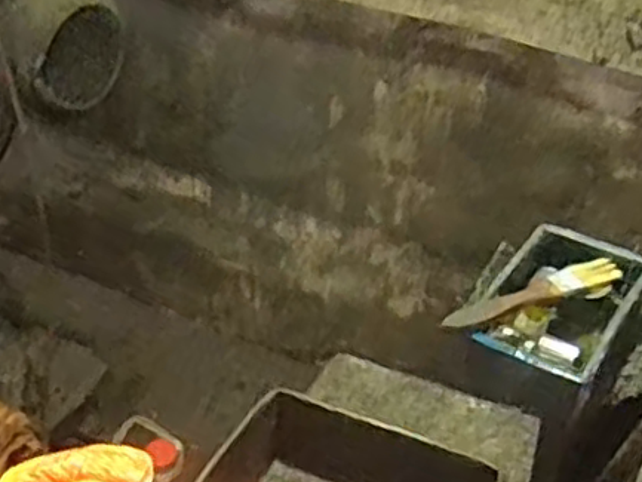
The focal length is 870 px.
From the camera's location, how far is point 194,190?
6.136ft

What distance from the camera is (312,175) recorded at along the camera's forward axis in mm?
1678

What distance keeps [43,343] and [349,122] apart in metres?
0.644

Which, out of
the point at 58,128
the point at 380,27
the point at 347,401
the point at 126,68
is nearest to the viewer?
the point at 347,401

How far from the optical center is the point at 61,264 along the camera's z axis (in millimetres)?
2144

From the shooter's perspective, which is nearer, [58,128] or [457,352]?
[457,352]

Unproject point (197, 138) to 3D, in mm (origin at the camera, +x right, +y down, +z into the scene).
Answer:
(-249, -208, 1792)

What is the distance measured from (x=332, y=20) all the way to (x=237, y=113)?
0.317 meters

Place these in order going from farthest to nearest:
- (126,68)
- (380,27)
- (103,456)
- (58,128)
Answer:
(58,128) → (126,68) → (380,27) → (103,456)

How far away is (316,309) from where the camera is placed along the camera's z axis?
6.155 ft

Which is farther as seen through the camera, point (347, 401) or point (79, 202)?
point (79, 202)

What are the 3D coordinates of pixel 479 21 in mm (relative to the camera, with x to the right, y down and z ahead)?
(238, -329, 1296)

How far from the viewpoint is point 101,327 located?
2.136m

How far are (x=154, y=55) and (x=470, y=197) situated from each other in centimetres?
68.6

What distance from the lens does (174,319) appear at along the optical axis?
2.064 meters

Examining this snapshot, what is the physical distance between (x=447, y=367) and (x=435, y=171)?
0.482m

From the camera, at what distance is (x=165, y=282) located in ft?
6.757

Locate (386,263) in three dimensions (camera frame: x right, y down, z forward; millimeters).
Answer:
(128, 44, 1705)

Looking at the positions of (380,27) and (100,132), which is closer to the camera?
(380,27)

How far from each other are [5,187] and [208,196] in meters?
0.574

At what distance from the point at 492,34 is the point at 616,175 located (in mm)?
297

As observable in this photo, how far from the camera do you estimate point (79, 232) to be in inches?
83.00

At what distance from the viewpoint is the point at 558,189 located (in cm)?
143.5
